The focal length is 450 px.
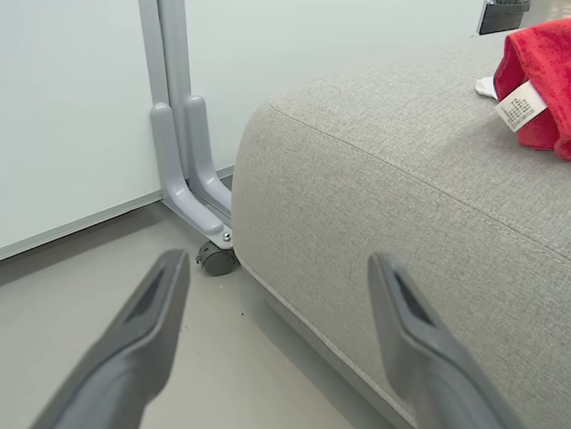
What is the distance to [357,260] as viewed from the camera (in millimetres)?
412

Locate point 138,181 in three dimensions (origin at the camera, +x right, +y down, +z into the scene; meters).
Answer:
(-0.262, -0.059, 0.788)

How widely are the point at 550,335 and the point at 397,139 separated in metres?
0.202

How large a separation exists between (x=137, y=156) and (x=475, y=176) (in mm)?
576

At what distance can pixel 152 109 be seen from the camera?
2.442 ft

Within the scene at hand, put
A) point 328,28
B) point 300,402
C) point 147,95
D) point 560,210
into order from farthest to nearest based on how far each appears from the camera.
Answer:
point 328,28, point 147,95, point 300,402, point 560,210

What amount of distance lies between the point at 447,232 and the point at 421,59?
293mm

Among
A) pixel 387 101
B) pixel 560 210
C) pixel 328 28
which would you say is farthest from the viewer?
pixel 328 28

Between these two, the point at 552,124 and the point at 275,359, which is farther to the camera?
the point at 275,359

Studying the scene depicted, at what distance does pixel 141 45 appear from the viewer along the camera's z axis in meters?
0.692

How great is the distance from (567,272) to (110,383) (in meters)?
0.315

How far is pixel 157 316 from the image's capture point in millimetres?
82

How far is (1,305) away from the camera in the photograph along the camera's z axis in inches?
26.21

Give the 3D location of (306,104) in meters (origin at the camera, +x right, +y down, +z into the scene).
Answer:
(0.022, -0.118, 0.492)

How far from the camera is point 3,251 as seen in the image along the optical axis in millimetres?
666

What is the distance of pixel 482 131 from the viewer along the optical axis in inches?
15.73

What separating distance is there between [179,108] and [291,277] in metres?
0.418

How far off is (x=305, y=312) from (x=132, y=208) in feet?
1.431

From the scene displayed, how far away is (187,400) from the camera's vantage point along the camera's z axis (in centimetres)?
55.2

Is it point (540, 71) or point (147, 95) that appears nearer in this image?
point (540, 71)

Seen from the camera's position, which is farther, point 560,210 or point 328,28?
point 328,28

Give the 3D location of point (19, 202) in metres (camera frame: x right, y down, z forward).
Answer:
(-0.402, -0.019, 0.655)

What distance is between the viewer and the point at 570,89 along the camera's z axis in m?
0.330
